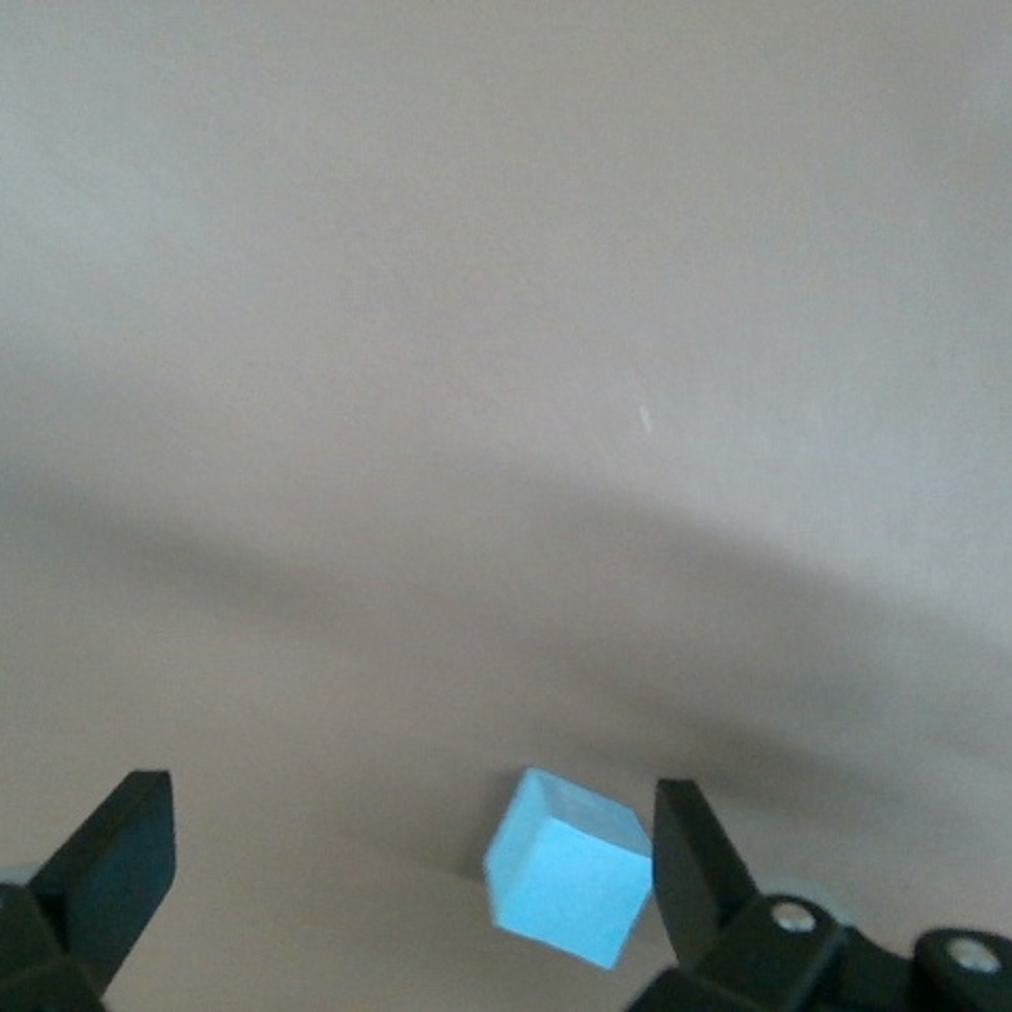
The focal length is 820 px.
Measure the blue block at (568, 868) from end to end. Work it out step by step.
True size ≈ 8.0 cm
Edges: (496, 837), (644, 902)
Size in pixels = √((644 − 496)² + (902 − 837)²) = 162 px
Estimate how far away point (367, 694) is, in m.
0.413
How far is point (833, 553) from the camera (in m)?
0.419
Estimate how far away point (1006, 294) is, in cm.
41.0
